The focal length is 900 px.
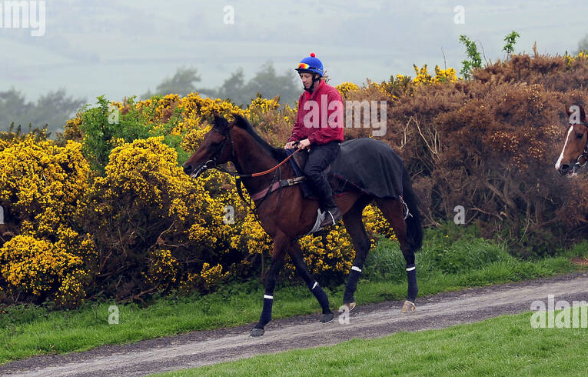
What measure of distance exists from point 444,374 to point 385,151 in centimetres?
529

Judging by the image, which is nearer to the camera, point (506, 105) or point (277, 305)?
point (277, 305)

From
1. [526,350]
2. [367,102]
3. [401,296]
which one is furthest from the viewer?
[367,102]

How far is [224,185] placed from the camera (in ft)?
51.6

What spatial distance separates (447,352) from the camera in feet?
31.7

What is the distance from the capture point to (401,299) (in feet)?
47.6

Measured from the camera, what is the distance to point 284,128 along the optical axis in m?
17.8

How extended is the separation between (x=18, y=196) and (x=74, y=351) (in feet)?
11.1

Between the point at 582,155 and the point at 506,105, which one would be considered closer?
the point at 582,155

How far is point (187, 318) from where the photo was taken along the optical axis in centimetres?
1372

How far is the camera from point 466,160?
57.6ft

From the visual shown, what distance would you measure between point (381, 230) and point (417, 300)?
8.36ft

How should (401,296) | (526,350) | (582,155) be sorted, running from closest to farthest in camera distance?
(526,350)
(582,155)
(401,296)

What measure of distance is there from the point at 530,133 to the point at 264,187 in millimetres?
6313

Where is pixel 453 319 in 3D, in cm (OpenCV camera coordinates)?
(226, 185, 1262)

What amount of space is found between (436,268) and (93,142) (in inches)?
259

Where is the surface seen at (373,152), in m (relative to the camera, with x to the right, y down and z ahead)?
(1.20, -0.54, 13.43)

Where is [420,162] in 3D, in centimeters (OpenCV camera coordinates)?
(260, -53, 1827)

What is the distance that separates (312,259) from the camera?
1505cm

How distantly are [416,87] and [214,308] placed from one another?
7784 millimetres

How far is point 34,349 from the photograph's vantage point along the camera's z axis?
41.6 ft

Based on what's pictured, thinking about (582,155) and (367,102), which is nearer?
(582,155)

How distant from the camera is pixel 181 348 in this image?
12.4 metres
